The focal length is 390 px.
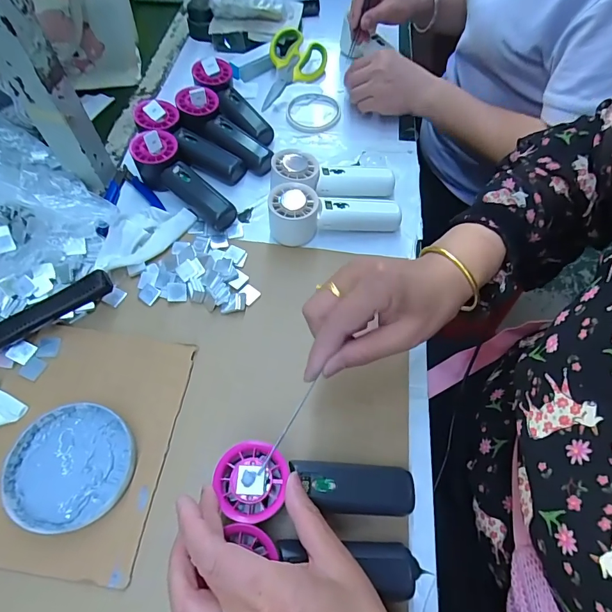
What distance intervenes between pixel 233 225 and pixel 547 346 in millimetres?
366

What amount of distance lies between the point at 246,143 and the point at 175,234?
0.161 meters

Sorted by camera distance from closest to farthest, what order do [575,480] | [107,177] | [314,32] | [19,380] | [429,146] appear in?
[575,480], [19,380], [107,177], [429,146], [314,32]

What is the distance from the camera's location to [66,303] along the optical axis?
1.269ft

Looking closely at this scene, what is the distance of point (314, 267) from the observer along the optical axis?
464 mm

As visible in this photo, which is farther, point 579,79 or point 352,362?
point 579,79

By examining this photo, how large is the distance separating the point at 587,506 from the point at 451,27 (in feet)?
2.557

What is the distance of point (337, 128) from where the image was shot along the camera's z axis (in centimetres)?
58.7

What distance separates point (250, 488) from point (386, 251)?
0.987 feet

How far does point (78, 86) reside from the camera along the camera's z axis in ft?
2.114

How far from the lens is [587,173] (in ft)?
1.048

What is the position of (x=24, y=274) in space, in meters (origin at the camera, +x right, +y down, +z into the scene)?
(-0.299, -0.033, 0.415)

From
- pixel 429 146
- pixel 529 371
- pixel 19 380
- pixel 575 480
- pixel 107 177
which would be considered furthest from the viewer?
pixel 429 146

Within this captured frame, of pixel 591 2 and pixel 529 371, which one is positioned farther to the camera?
pixel 591 2

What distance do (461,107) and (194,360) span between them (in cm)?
48.9

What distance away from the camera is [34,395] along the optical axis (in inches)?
14.58

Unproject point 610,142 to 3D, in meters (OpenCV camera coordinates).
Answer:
(0.245, -0.132, 0.315)

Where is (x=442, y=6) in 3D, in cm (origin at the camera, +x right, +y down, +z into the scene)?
(22.1, -48.3, 63.1)

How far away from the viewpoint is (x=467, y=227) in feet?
1.082

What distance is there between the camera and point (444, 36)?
0.709m

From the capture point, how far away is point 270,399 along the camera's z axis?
0.385 metres

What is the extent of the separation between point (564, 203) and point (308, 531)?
1.078 feet

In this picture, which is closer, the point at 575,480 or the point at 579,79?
the point at 575,480
